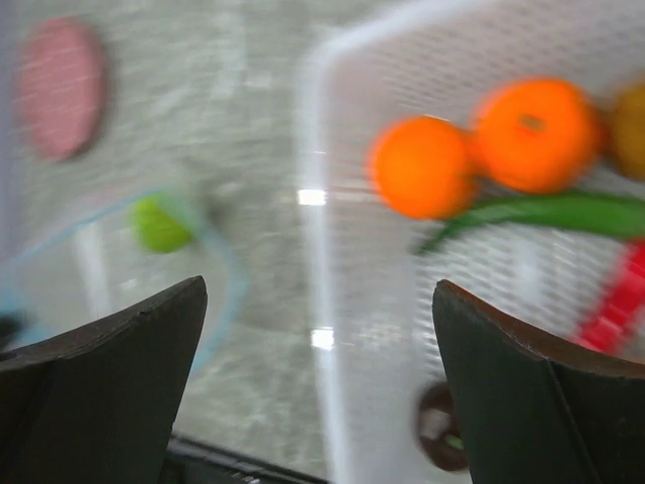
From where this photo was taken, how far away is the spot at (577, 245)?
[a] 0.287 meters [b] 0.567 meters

a

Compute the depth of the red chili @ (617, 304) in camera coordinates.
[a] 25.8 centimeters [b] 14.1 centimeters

a

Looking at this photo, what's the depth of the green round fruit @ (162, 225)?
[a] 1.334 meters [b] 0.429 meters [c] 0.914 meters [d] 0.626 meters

b

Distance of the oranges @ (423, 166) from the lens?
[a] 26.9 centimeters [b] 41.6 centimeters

a

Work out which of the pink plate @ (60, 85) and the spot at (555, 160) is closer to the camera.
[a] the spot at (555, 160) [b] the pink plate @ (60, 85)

a

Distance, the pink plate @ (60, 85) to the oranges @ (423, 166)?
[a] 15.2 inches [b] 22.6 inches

b

